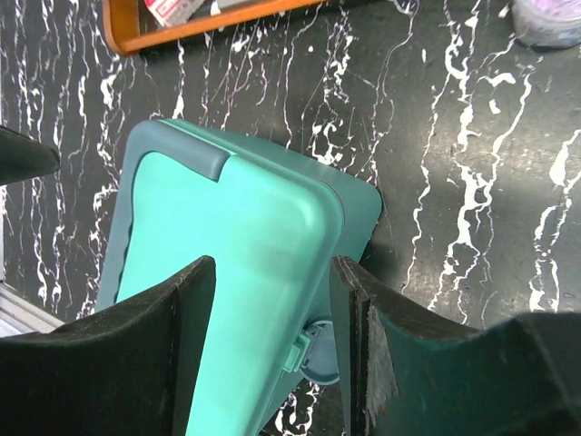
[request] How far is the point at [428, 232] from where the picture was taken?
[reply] Roughly 30.2 cm.
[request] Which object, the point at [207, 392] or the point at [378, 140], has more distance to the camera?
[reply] My answer is the point at [378, 140].
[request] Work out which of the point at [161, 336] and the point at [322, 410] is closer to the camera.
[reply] The point at [161, 336] is nearer.
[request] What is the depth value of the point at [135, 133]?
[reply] Maybe 22.8 cm.
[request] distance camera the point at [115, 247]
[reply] Maybe 25.1 cm.
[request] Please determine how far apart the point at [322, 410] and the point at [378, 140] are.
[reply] It comes to 27.6 cm.
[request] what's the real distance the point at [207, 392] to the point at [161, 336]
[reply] Just about 16.9 cm.
